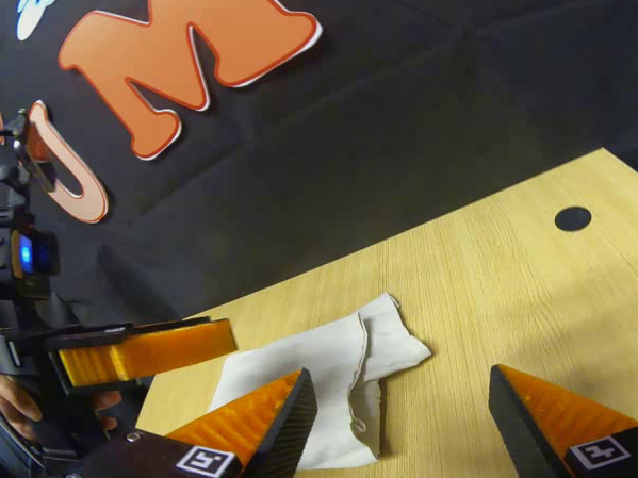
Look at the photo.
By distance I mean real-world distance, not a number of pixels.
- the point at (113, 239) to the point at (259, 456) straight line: 74.2 cm
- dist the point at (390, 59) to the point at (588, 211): 33.5 cm
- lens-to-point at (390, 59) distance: 35.3 cm
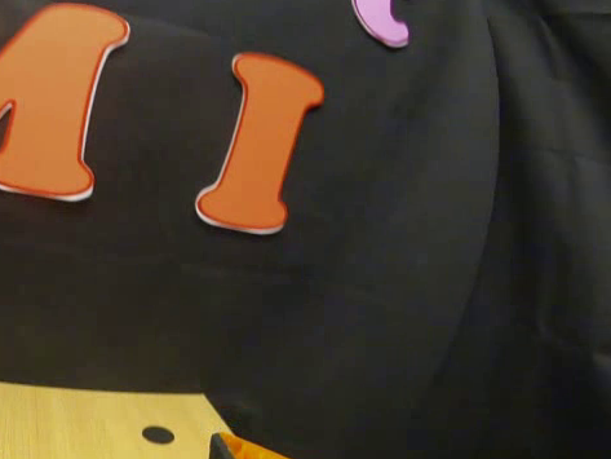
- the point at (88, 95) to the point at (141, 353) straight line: 44.6 cm
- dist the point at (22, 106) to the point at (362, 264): 63.3 cm
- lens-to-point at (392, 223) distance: 79.9 cm
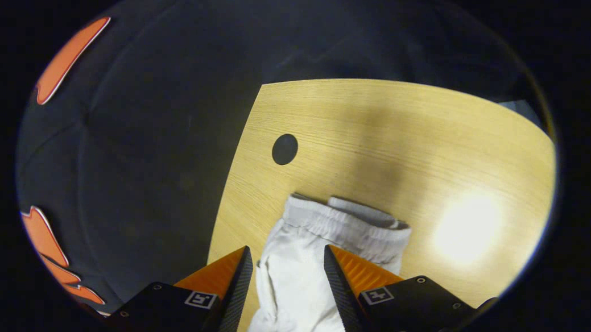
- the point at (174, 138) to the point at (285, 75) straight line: 33.1 cm
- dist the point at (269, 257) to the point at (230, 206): 21.4 cm
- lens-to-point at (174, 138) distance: 25.4 cm
